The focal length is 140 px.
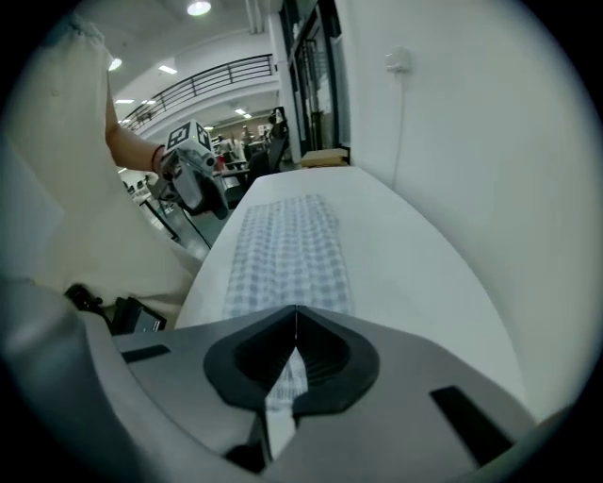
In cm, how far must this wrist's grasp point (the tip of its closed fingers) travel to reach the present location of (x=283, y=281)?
12.6

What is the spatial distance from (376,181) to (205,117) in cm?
599.0

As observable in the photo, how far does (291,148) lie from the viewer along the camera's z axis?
356.5cm

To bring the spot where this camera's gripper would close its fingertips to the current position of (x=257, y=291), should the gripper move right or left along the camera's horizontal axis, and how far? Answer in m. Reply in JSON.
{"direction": "left", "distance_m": 0.060}

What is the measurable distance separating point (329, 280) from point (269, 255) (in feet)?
0.41

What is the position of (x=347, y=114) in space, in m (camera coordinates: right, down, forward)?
(0.533, -1.344, 1.238)

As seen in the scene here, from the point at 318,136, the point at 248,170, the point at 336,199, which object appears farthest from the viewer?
the point at 318,136

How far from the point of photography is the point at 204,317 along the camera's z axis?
0.19m

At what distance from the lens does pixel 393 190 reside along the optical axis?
0.53 metres

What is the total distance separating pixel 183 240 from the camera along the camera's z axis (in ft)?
5.65

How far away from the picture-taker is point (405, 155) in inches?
16.50

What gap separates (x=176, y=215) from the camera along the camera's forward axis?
7.834ft

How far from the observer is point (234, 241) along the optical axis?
33.7cm

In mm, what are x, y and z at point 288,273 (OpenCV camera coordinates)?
(-17, 63, 240)

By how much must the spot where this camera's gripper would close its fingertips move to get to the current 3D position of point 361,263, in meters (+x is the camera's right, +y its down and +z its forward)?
(0.121, -0.004, 0.137)

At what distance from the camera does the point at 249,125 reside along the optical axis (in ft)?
13.26

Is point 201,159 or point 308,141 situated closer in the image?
point 201,159

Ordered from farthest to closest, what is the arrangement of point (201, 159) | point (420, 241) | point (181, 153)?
point (420, 241) → point (201, 159) → point (181, 153)

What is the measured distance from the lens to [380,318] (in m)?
0.17

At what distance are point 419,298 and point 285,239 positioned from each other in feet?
0.89

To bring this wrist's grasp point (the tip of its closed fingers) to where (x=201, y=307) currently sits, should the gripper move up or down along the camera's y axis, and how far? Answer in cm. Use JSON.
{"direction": "down", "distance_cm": 7.2}

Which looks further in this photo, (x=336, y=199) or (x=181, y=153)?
(x=336, y=199)

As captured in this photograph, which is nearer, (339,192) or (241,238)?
(241,238)

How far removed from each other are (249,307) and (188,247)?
1935 millimetres

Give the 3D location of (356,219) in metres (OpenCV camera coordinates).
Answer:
(0.148, -0.044, 0.348)

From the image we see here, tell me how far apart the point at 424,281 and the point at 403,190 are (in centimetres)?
43.1

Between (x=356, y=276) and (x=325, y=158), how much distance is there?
78.2 centimetres
